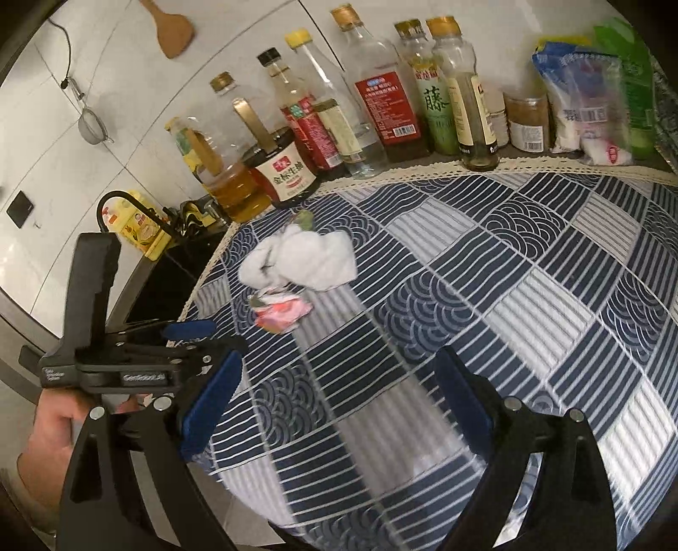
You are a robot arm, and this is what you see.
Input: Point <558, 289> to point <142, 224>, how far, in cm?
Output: 95.5 centimeters
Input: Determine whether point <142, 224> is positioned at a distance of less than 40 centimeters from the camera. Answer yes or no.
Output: No
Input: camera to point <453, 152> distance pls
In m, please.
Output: 0.308 meters
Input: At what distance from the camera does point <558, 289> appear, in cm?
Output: 15.7 centimeters
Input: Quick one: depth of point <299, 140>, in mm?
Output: 367 millimeters
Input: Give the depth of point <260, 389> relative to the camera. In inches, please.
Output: 9.5 inches
